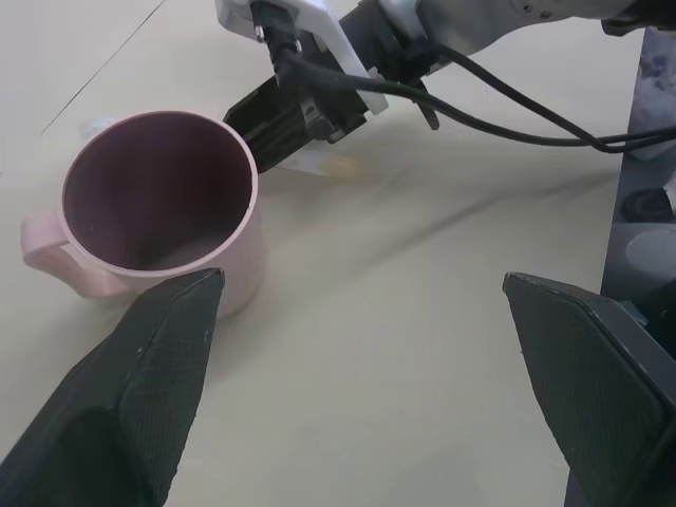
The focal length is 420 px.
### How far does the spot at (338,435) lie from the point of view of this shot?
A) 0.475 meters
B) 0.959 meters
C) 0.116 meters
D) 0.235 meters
D) 0.235 meters

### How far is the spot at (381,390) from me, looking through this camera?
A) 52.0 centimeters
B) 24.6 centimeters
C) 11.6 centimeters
B) 24.6 centimeters

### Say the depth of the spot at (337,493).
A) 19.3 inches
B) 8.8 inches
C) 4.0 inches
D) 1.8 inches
B) 8.8 inches

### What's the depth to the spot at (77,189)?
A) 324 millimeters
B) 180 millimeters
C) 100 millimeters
B) 180 millimeters

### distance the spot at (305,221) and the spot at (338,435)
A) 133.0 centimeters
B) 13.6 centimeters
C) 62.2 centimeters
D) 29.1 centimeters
B) 13.6 centimeters

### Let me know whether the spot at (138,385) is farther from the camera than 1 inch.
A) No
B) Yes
B) Yes

